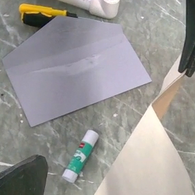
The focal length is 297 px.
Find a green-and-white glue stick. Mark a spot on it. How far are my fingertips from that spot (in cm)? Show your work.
Where the fingertips would meet: pixel (121, 161), depth ≈ 14.9 cm
Green-and-white glue stick: pixel (80, 156), depth ≈ 42.9 cm
Forward = object depth − fingertip depth = 42.9 − 14.9 = 28.0 cm
Right of the fingertips ≈ -7.1 cm
Down from the fingertips ≈ 2.5 cm
Straight-line distance = √(forward² + right² + down²) = √(28.0² + (-7.1)² + 2.5²) = 29.0 cm
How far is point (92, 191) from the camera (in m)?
0.432
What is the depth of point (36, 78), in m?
0.471
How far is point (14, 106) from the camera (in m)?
0.458
